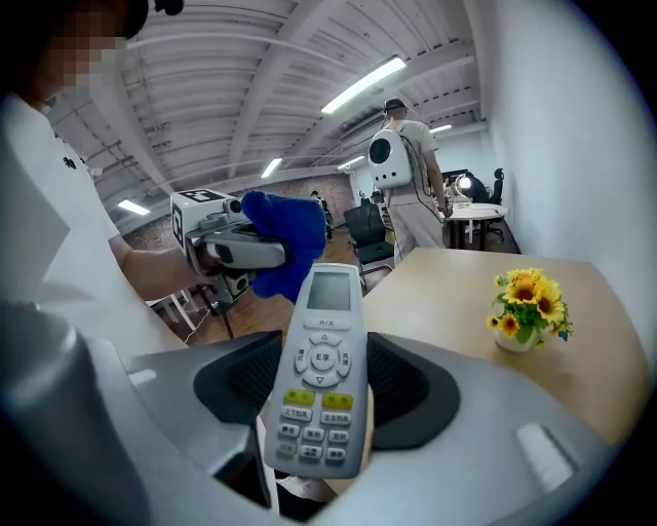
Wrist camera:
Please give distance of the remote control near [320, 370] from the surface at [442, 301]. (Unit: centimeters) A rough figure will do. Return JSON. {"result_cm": 52}
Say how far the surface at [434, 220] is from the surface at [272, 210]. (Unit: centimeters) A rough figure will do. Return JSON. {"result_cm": 120}
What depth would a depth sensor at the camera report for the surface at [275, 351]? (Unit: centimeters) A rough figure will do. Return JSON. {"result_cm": 8}
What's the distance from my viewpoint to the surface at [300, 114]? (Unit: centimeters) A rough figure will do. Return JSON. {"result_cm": 227}
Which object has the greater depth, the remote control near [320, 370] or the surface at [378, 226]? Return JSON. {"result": "surface at [378, 226]"}
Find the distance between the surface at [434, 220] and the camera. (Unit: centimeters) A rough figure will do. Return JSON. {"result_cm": 96}
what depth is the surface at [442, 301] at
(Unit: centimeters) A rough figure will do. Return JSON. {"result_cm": 42}
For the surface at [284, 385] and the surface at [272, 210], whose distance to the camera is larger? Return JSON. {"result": "surface at [272, 210]"}
